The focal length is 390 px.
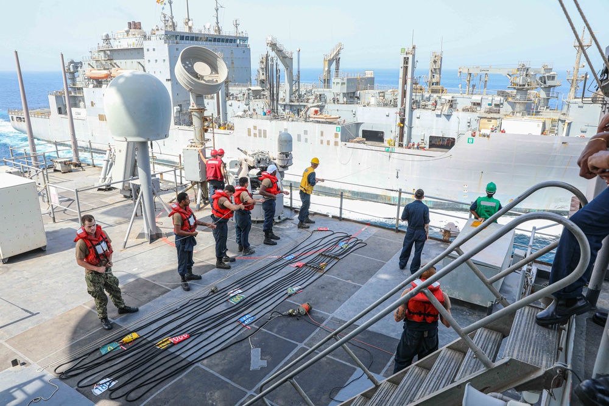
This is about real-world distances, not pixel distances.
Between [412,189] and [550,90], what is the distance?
14.5 metres

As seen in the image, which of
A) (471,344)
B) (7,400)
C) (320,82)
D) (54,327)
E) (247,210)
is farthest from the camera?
(320,82)

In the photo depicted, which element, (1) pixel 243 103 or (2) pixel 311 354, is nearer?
(2) pixel 311 354

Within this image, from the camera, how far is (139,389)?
4230 millimetres

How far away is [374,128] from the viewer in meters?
28.7

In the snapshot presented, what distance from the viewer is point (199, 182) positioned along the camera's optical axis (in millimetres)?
10383

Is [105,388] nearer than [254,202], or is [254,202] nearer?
[105,388]

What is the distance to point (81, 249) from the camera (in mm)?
5004

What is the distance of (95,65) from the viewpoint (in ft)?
121

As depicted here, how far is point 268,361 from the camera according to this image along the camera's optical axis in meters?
4.68

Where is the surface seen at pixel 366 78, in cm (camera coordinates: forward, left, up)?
(3709, -587, 1180)

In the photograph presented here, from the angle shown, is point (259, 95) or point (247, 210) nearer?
point (247, 210)

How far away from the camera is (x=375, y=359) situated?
4.71 m

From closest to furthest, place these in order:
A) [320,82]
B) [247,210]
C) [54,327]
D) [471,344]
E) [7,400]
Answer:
[471,344] → [7,400] → [54,327] → [247,210] → [320,82]

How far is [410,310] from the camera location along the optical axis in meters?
3.81

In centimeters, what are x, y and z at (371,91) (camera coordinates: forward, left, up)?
(3384, -578, 966)

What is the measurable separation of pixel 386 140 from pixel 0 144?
43.3 m

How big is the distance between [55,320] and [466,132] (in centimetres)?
2395

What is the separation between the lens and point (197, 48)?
35.3ft

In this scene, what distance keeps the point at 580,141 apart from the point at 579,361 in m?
23.5

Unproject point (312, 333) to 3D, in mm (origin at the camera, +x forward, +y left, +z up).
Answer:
(5234, -102, -1747)

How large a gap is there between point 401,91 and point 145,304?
860 inches

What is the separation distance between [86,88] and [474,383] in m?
42.1
